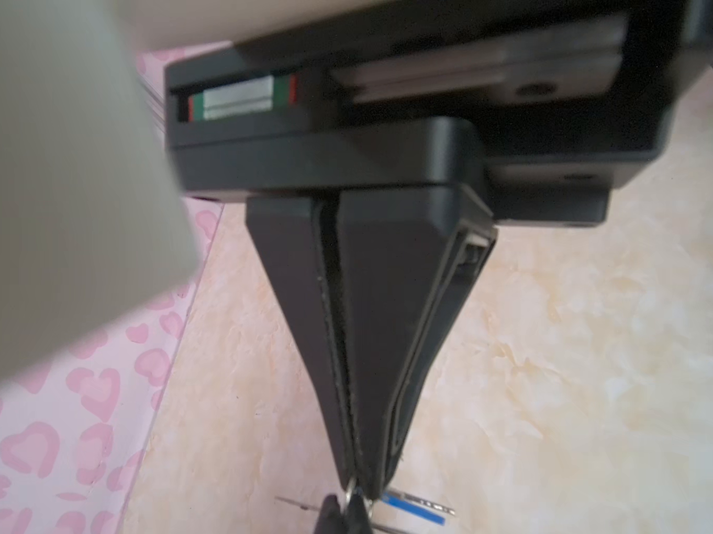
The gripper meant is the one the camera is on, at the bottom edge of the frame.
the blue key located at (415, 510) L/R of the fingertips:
Right
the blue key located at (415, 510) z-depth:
294 mm
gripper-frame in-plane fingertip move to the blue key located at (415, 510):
Right 61 mm, down 183 mm
